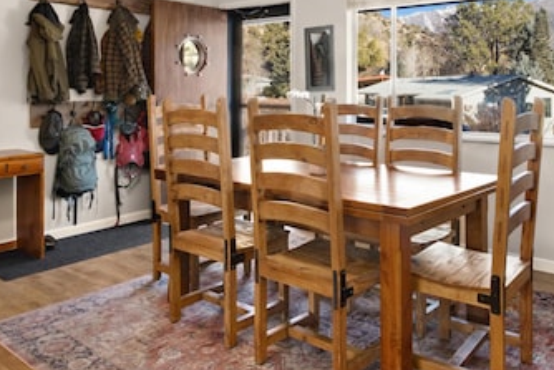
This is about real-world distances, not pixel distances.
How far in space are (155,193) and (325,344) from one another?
1.42 metres

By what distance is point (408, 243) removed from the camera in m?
2.08

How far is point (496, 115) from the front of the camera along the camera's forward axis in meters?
3.77

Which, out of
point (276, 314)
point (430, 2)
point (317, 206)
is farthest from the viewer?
point (430, 2)

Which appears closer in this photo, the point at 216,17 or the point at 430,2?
the point at 430,2

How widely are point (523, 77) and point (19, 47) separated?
365 centimetres

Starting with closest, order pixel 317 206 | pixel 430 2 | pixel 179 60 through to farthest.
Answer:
1. pixel 317 206
2. pixel 430 2
3. pixel 179 60

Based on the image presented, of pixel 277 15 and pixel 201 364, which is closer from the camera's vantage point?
pixel 201 364

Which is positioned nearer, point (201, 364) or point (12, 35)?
point (201, 364)

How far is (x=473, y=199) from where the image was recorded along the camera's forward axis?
2.43 meters

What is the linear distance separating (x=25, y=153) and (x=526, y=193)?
10.5 feet

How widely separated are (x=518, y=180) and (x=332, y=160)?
2.24ft

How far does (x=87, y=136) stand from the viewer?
14.3 ft

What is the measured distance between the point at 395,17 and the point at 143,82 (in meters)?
2.14

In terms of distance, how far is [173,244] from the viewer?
281cm

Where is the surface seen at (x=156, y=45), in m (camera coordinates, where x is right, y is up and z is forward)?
(-1.04, 1.21, 4.70)

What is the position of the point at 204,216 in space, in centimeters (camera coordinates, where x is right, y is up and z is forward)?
(-41, -17, 318)

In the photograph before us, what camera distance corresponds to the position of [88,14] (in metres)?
4.36

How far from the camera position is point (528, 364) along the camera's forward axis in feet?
7.80

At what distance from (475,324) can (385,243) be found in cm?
90

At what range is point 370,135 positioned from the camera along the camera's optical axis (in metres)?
3.29

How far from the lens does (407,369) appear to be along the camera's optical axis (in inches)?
84.6

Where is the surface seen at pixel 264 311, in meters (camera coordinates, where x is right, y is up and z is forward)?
(-0.05, -0.52, 2.41)
